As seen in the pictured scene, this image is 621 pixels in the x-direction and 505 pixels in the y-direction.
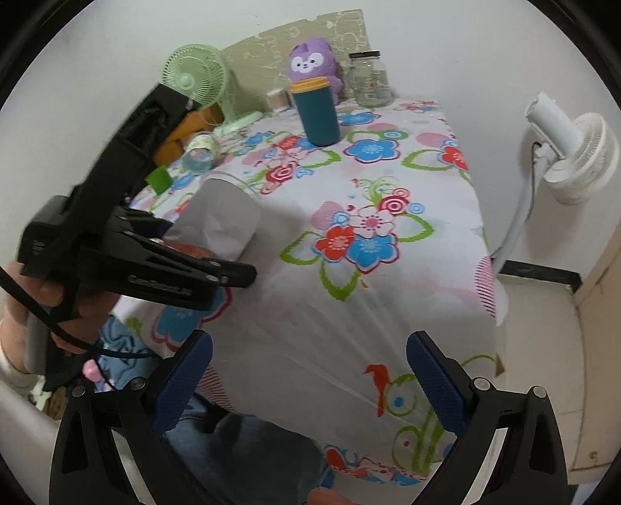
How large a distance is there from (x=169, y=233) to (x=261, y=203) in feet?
0.401

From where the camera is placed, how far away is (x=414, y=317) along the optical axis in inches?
5.37

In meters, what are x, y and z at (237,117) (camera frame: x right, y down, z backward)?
(-0.233, -0.480, -0.645)

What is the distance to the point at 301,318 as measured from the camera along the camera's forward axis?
158mm

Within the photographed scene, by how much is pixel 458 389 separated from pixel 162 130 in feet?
0.522

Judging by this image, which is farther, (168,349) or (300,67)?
(300,67)

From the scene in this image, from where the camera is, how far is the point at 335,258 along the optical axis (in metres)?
0.184

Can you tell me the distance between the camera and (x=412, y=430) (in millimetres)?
95

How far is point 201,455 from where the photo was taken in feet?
0.726

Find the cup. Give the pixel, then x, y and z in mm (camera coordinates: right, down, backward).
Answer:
[221,218], at (-70, -38, -180)

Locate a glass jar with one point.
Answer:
(369, 80)

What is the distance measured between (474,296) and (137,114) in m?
0.216

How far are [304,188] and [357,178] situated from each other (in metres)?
0.062

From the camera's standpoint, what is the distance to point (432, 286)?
0.146 metres

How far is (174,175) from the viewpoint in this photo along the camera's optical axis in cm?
48.3

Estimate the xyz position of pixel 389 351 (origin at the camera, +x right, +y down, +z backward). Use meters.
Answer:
(0.047, 0.050, -0.128)

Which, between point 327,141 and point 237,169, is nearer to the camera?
point 327,141

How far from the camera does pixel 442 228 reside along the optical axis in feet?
0.575

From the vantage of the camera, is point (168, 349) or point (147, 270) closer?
point (147, 270)
